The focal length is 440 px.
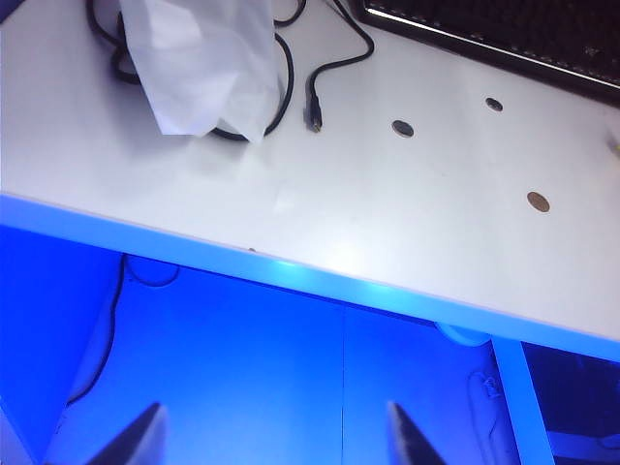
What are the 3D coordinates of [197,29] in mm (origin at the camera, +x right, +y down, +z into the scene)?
(-78, -131, 284)

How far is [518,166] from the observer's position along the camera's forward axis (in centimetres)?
38.1

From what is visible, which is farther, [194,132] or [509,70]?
[509,70]

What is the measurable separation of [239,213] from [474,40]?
35.9cm

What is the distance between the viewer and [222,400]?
27.12 inches

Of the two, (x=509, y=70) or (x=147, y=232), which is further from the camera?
(x=509, y=70)

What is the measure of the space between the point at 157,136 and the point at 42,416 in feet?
1.448

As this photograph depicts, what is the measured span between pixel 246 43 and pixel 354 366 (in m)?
0.638

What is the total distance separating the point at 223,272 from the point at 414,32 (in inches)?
13.51

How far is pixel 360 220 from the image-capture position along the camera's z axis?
0.274m

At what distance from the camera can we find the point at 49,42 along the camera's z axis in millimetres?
269

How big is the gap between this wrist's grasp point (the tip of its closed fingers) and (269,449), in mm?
659

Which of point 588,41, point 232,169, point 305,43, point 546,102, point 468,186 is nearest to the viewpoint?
point 232,169

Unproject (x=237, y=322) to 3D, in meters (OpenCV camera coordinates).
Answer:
(-0.140, 0.154, 0.767)

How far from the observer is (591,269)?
329 mm

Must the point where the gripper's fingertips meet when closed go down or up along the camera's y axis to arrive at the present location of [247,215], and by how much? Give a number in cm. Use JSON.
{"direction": "up", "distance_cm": 4.8}

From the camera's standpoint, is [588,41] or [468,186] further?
[588,41]

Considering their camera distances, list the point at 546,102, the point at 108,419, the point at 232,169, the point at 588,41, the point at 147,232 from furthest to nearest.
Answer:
the point at 108,419
the point at 588,41
the point at 546,102
the point at 232,169
the point at 147,232

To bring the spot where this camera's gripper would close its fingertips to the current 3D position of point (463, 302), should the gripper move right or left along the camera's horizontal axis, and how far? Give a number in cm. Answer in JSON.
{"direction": "right", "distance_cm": 9.6}

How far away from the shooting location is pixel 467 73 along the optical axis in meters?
0.457

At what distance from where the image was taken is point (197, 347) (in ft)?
2.356

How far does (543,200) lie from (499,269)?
109 millimetres

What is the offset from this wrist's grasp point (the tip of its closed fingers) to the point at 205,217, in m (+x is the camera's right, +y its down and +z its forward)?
(-0.051, -0.047, 0.139)

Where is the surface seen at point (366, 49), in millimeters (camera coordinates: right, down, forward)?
(45, -170, 408)

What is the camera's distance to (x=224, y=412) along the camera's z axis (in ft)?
2.235

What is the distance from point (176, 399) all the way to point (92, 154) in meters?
0.530

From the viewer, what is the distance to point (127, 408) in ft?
2.078
